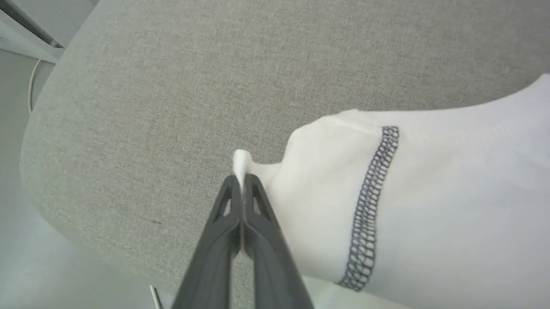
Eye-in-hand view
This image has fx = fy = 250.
Input: Camera-to-point [144, 155] range?
(A) 28.7 centimeters
(B) 18.2 centimeters
Output: B
Input: Depth reading at point [520, 49]?
(A) 16.6 centimeters
(B) 7.8 centimeters
(C) 74.8 centimeters
(D) 35.2 centimeters
Output: A
Input: Range to point [84, 33]?
(A) 21.7 centimeters
(B) 11.2 centimeters
Output: A
Input: Given point [252, 55] and point [43, 286], return the one closer to the camera.
(A) point [252, 55]
(B) point [43, 286]
Output: A
Input: How far off is point [198, 120] from whoever took this picture?
(A) 32.6 centimeters
(B) 10.0 centimeters
(C) 18.0 centimeters
(D) 5.5 centimeters
Output: C
Input: Tell me how far it is between point [144, 155] and point [198, 120].
(A) 9.5 centimeters
(B) 5.0 centimeters
Output: B
Input: depth from camera for point [44, 161]
(A) 19.8 centimeters
(B) 10.0 centimeters
Output: A
